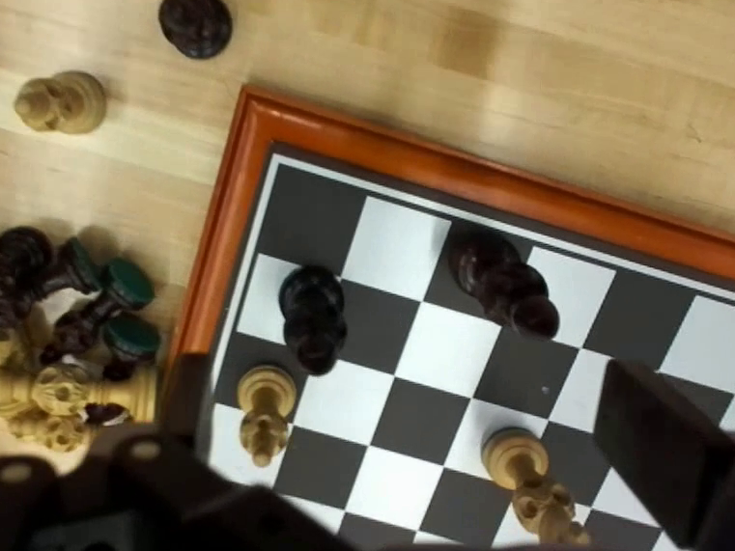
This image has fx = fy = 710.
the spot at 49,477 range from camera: 10.0 centimeters
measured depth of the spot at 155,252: 33.5 centimeters
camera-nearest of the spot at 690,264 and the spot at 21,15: the spot at 21,15
